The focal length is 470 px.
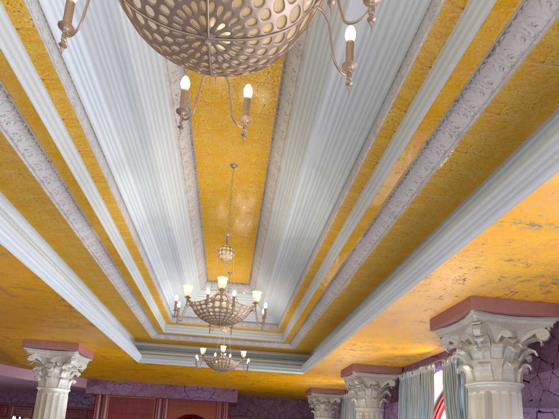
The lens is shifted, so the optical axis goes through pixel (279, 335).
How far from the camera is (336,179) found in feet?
16.3

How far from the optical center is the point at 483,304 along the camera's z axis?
5014 mm

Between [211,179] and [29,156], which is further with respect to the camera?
[211,179]

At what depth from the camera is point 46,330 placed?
8.10m

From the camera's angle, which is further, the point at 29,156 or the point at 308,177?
the point at 308,177

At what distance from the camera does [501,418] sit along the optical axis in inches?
198

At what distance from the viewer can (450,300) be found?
524cm

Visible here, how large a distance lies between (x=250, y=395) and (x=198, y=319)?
7.92m

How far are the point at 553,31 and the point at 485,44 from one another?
0.35 meters

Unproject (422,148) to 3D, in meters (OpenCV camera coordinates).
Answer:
(1.11, -1.45, 3.63)

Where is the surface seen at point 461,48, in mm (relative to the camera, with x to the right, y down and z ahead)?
(1070, -1687, 2748)

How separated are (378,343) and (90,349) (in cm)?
597

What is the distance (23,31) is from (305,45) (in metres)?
2.05

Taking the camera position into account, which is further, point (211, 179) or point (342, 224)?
point (211, 179)

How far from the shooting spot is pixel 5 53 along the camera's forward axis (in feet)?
9.75

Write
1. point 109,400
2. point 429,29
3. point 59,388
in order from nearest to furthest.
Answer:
point 429,29 < point 59,388 < point 109,400

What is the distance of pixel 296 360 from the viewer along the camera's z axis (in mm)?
12013

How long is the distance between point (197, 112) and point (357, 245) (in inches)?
89.2

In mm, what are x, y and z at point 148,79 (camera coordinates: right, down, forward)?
(-1119, -2189, 4000)

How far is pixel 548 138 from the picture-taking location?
2.71 metres

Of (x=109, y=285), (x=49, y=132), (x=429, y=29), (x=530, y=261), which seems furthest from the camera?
(x=109, y=285)

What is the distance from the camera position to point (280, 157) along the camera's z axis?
5325mm

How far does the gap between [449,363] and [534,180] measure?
16.3 ft
